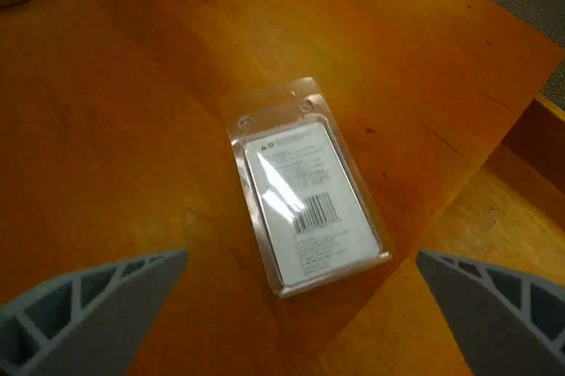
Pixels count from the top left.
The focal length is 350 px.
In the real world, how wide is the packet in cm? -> It measures about 7.4 centimetres.
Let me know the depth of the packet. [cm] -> It's 21.4 centimetres away.
